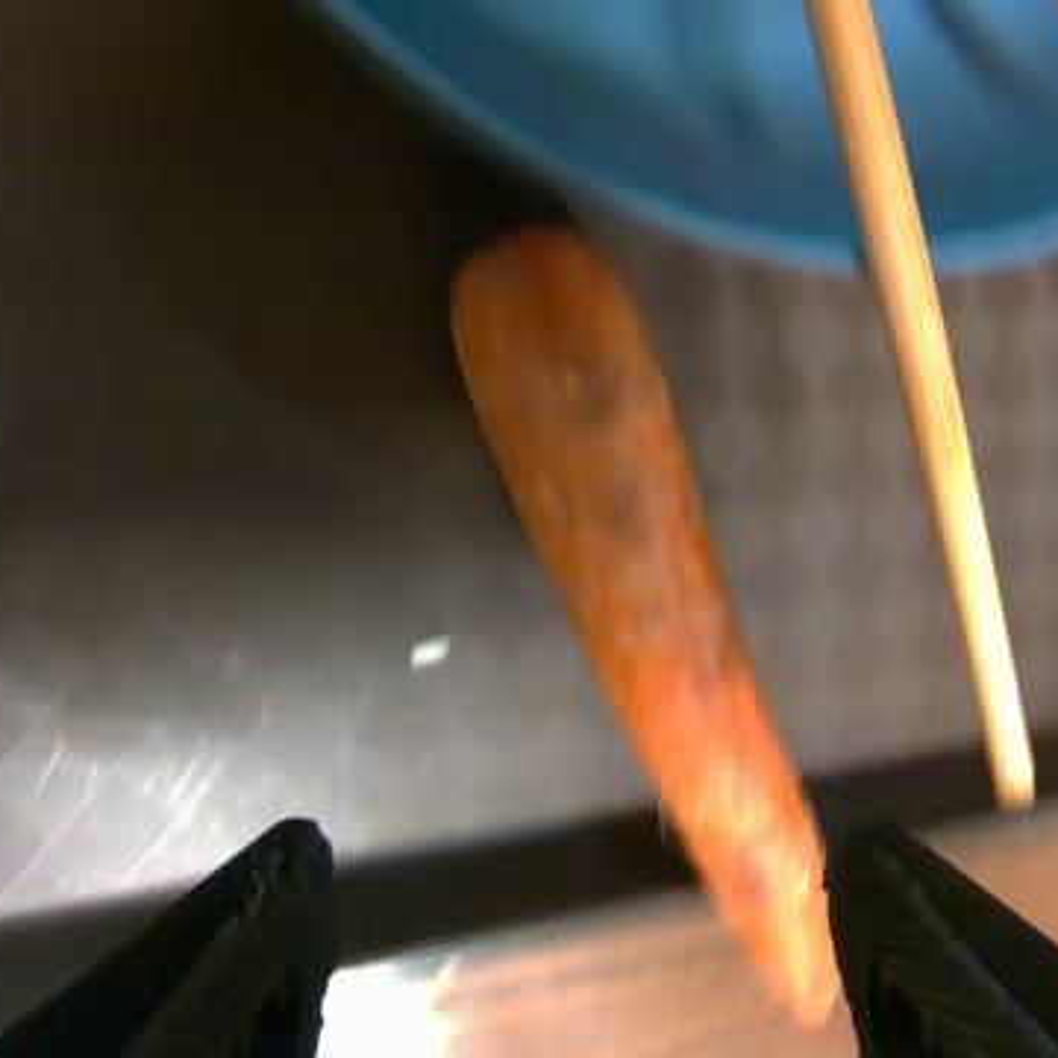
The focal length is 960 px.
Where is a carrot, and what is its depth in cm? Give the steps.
Pixel: (571, 395)
Edges: (591, 657), (729, 605)
Size in the image = sqrt((729 - 591)**2 + (657 - 605)**2) = 147 px
True size ~ 2.2 cm
Distance = focal length * true size / size in the image = 960 * 2.2 / 147 = 14.4 cm
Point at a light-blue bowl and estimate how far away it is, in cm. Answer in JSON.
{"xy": [648, 98], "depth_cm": 15.4}
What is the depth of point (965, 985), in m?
0.06
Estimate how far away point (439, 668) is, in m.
0.16
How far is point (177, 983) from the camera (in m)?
0.06
